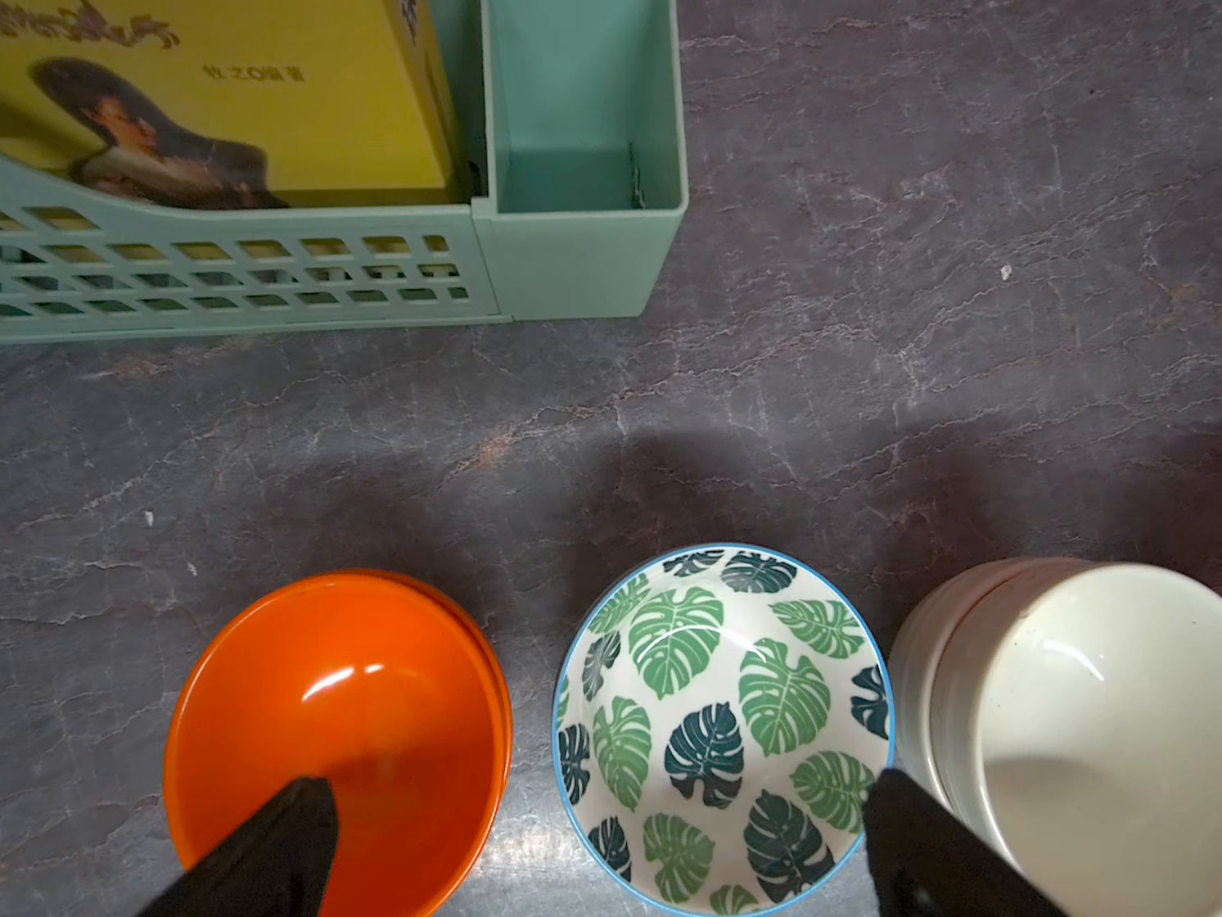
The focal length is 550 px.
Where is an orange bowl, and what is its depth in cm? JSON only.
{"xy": [349, 684], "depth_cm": 22.1}
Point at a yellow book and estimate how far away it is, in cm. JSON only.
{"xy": [190, 104], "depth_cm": 14.8}
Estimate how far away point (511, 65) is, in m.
0.216
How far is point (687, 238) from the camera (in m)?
0.271
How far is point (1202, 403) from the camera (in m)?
0.285
